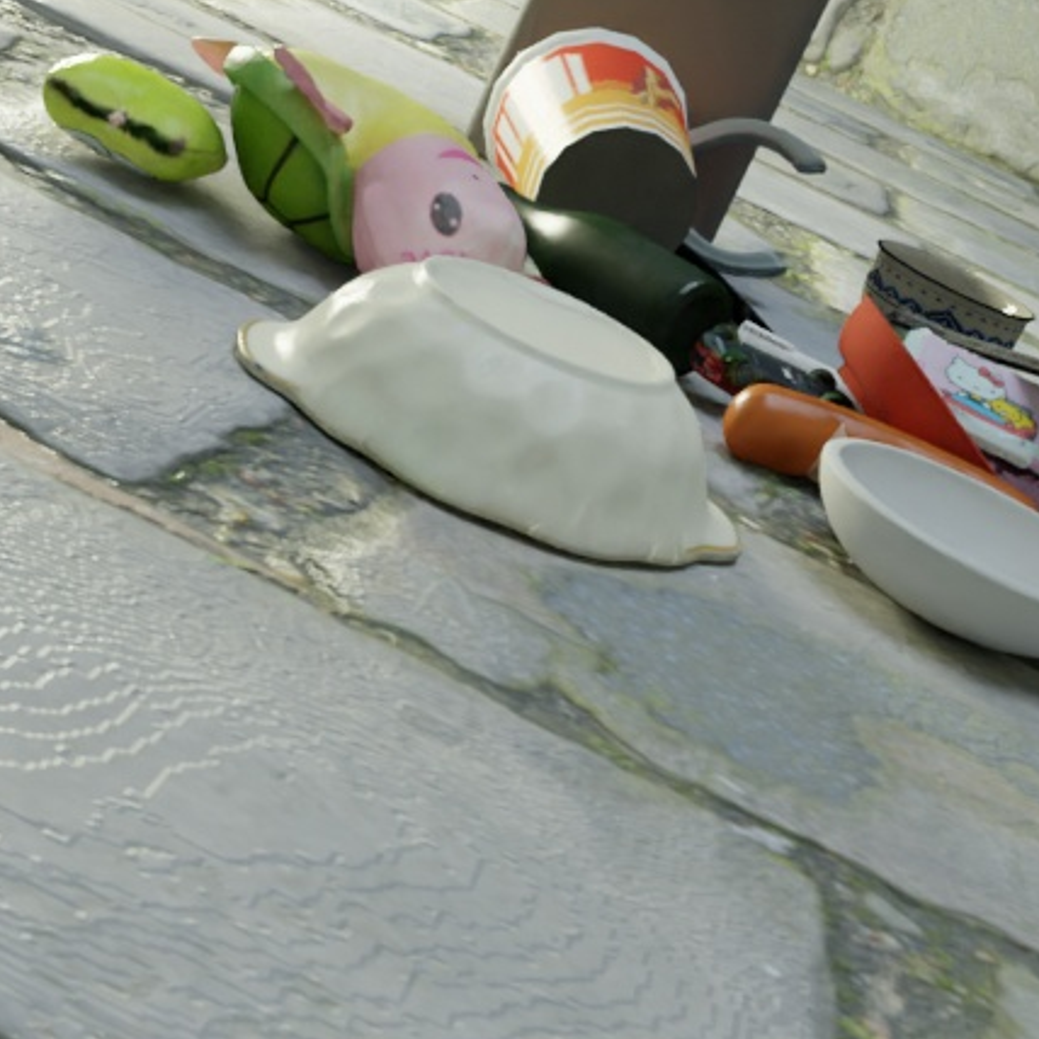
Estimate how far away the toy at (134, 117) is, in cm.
105.3
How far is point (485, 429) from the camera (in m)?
0.851
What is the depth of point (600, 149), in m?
1.244
